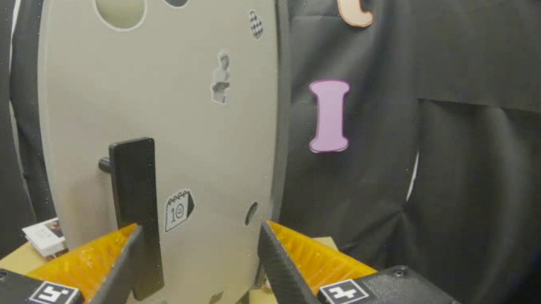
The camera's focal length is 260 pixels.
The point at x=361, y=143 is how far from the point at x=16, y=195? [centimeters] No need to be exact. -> Just about 160 centimeters.
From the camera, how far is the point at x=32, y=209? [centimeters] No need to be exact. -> 88 centimeters or so.
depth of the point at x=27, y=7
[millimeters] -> It's about 688 millimeters away.
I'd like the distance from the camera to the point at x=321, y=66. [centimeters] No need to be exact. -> The point at x=321, y=66 sits about 100 centimeters away.
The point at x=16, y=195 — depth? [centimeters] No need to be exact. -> 78 centimeters.
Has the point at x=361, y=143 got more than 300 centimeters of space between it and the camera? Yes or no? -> no
